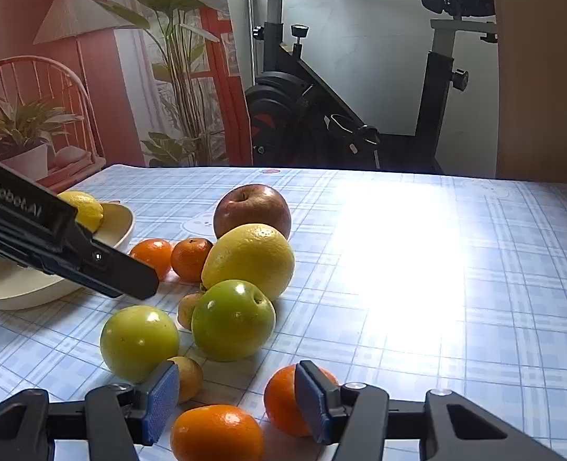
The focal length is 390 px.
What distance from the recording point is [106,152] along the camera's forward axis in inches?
38.95

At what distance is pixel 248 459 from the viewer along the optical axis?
0.149m

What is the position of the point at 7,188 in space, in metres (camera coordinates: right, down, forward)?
(-0.102, -0.019, 0.122)

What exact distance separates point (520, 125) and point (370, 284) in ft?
1.408

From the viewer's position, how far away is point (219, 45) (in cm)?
113.5

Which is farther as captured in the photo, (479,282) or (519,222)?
(519,222)

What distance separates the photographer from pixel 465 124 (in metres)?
1.156

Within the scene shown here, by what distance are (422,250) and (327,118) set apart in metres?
0.961

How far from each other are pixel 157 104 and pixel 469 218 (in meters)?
0.948

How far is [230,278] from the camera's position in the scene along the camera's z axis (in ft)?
0.821

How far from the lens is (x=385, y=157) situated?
1064 millimetres

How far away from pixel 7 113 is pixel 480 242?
1.000m

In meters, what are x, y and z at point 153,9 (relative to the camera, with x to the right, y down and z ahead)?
(-0.344, -0.643, 0.960)

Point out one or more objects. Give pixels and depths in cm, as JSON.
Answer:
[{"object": "exercise bike", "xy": [337, 103], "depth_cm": 112.4}, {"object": "table", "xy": [71, 354], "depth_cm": 24.3}, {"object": "orange mandarin", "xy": [217, 438], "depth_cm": 14.8}]

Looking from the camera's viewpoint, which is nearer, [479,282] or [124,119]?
[479,282]

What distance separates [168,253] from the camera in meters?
0.313

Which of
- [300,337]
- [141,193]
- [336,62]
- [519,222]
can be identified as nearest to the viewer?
[300,337]

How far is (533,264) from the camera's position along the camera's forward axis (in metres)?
0.284
